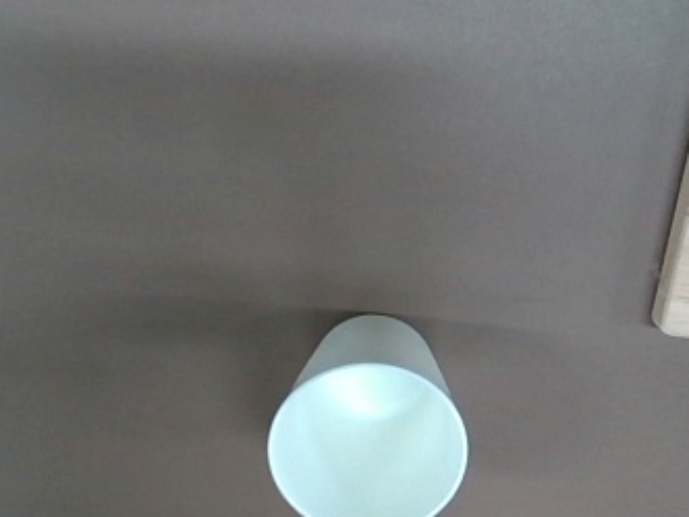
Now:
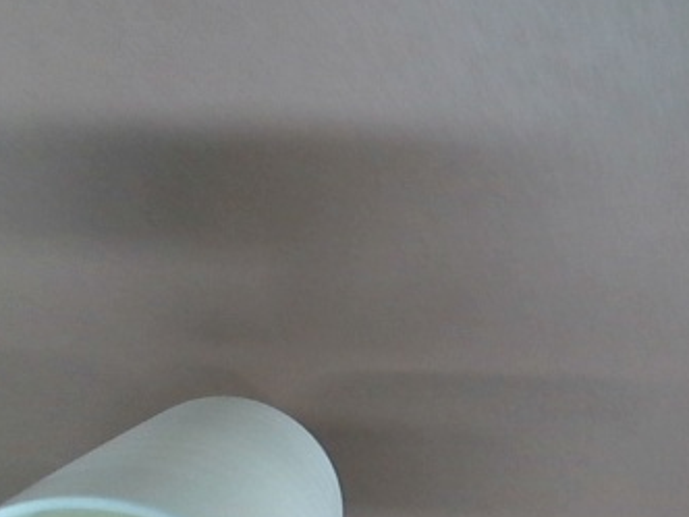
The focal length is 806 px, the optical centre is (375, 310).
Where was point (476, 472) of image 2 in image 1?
[472, 336]
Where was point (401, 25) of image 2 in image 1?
[439, 53]
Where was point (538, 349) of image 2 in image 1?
[515, 259]
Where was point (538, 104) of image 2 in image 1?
[522, 105]
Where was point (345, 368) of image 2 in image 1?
[392, 267]
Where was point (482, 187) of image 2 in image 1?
[485, 156]
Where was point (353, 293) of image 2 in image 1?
[400, 219]
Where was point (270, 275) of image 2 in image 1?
[348, 205]
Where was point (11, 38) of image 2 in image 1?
[192, 49]
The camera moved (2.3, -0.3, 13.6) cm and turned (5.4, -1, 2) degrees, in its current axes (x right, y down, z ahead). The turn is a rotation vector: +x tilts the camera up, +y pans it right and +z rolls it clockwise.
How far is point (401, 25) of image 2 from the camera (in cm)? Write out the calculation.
Same point in image 1: (439, 53)
Lens distortion: small
Without the rotation = (439, 53) rotated by (-5.4, 1, -2) degrees = (444, 132)
Shift in y = 132 − 25 = 107 px
Pixels from centre = 132 − 310 = -178 px
Depth = (focal length × move down − pixels from centre × move ahead) / shift = (806 × (-0.3) − (-178) × 13.6) / 107 = (-241.8 − (-2420.8)) / 107 = 2179 / 107 = 20.4 cm
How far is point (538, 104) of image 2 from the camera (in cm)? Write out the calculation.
Same point in image 1: (522, 105)
Lens distortion: small
Without the rotation = (522, 105) rotated by (-5.4, 1, -2) degrees = (528, 179)
Shift in y = 179 − 104 = 75 px
Pixels from centre = 179 − 310 = -131 px
Depth = (focal length × move down − pixels from centre × move ahead) / shift = (806 × (-0.3) − (-131) × 13.6) / 75 = (-241.8 − (-1781.6)) / 75 = 1539.8 / 75 = 20.5 cm
